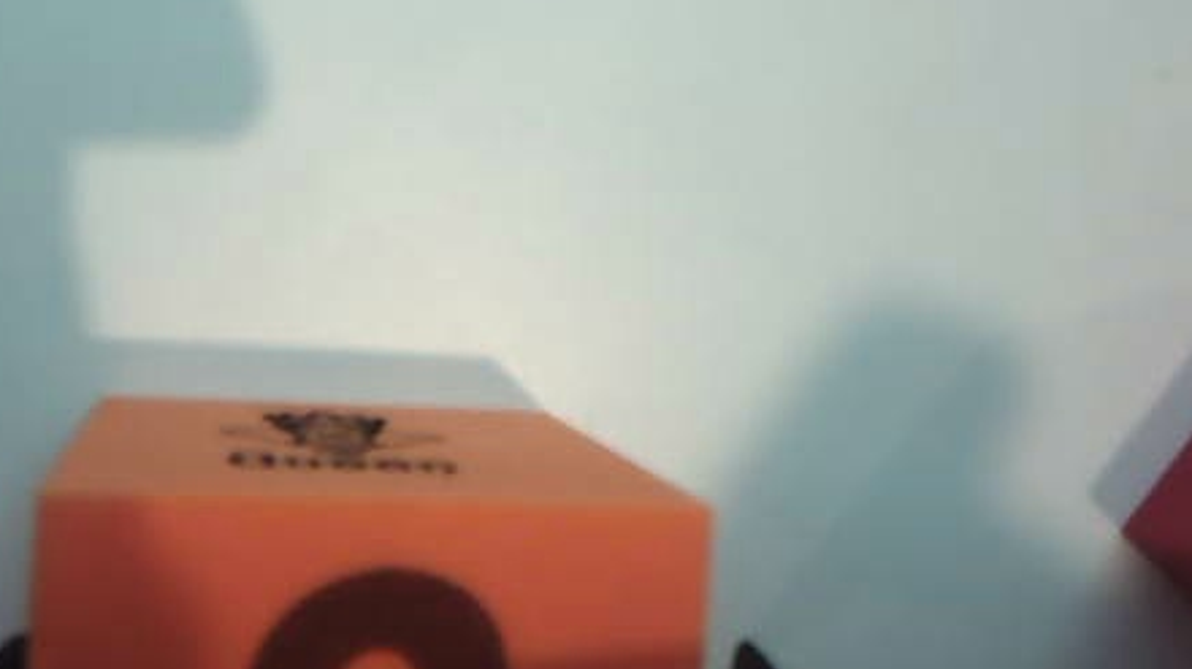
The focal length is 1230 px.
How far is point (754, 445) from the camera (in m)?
0.15
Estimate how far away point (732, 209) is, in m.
0.15
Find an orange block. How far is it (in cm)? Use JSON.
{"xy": [326, 624], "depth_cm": 8.6}
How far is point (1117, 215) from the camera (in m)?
0.16
